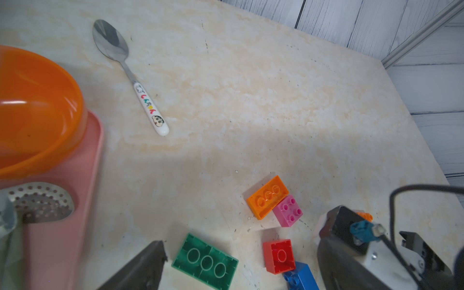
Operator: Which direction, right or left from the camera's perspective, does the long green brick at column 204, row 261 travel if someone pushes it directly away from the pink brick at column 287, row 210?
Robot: left
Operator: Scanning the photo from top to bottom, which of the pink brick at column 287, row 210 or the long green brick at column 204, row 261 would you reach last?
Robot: the long green brick
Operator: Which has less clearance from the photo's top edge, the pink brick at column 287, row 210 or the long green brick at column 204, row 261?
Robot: the pink brick
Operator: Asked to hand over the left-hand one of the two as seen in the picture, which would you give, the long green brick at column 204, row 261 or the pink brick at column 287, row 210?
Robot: the long green brick
